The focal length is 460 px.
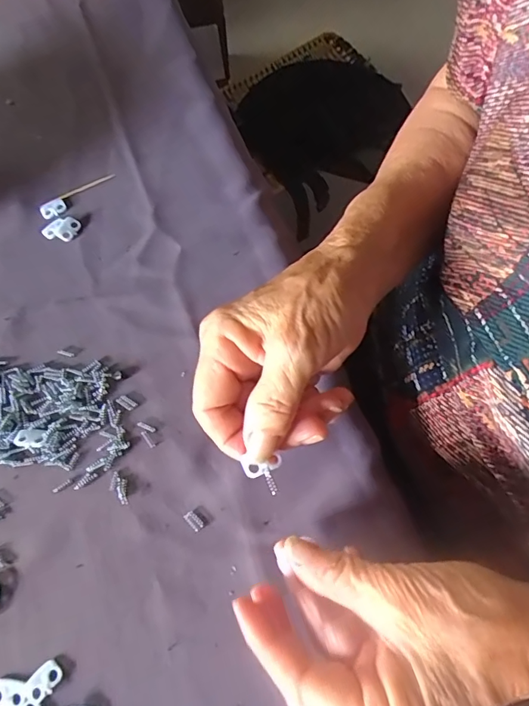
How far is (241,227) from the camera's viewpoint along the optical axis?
0.335m

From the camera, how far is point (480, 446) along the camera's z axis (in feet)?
0.867

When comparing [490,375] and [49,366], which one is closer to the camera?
[490,375]

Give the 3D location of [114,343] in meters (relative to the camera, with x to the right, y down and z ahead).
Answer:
(-0.100, -0.006, 0.304)

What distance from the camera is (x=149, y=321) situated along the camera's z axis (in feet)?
1.013

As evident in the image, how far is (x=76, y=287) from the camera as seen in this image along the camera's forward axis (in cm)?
31.9

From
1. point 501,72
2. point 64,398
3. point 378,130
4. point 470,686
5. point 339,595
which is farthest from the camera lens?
point 378,130

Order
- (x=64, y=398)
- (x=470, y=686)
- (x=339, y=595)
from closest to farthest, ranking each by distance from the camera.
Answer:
(x=470, y=686), (x=339, y=595), (x=64, y=398)

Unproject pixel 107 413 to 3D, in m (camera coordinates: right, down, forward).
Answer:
(-0.099, 0.038, 0.287)

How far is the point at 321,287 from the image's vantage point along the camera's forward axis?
21.5cm

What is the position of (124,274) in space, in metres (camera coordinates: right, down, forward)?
(-0.099, -0.055, 0.323)

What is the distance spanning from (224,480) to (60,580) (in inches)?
4.13

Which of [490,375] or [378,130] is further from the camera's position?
[378,130]

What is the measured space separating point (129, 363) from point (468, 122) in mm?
266

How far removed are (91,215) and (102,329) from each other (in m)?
0.099

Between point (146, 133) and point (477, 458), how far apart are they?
34.3 cm

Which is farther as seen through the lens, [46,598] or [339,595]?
[46,598]

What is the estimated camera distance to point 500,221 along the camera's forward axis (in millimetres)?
215

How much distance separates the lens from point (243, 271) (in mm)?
320

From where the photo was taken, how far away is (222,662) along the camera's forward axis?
23.8cm

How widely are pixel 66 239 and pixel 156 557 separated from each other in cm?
23.1

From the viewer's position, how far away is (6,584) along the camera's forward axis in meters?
0.256

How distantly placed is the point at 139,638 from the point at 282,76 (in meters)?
0.788
